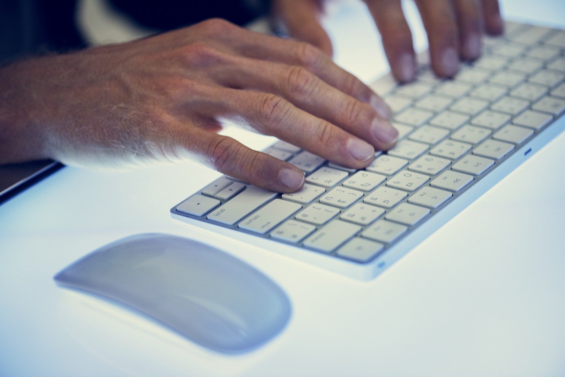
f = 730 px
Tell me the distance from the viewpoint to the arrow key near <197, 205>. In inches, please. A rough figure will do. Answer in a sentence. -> From where the picture was taken, the arrow key near <197, 205> is about 13 inches away.
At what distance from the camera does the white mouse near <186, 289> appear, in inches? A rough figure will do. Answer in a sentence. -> The camera is separated from the white mouse near <186, 289> by 11 inches.
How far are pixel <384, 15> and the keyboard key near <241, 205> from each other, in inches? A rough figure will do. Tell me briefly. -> Pixel <384, 15> and the keyboard key near <241, 205> are 8 inches apart.
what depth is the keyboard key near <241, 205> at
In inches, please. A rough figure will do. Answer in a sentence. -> The keyboard key near <241, 205> is at a depth of 13 inches.
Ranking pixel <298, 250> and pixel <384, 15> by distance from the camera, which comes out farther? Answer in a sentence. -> Between pixel <298, 250> and pixel <384, 15>, the one lying at greater depth is pixel <384, 15>.
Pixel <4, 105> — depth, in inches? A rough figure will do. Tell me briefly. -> The depth at pixel <4, 105> is 15 inches.
